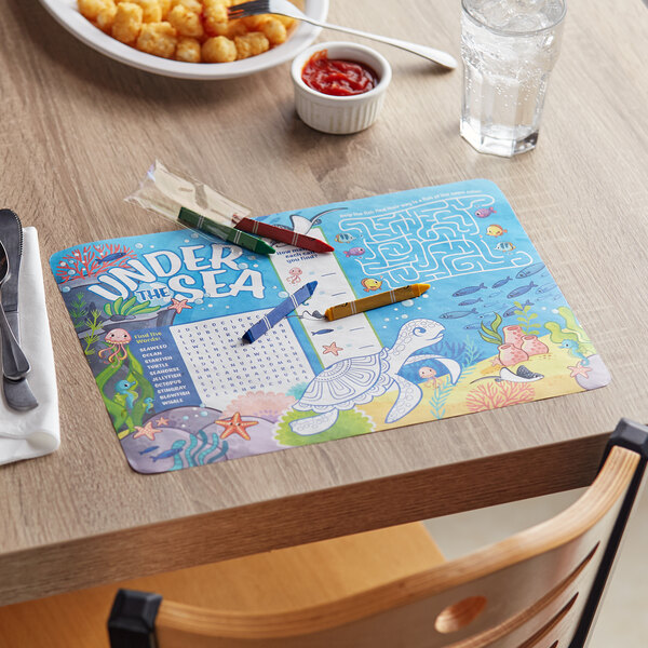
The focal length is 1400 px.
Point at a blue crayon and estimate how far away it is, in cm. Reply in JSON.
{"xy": [280, 312], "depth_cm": 106.7}
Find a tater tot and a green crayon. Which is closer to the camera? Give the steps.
Tater tot: at (158, 39), depth ≈ 128.3 cm
Green crayon: at (224, 231), depth ≈ 112.6 cm
Comparison: 112.6 < 128.3
Answer: green crayon
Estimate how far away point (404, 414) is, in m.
1.003
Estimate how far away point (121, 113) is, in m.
1.251
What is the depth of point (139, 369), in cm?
102.5
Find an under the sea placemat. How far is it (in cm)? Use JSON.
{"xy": [310, 358], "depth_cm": 104.1}
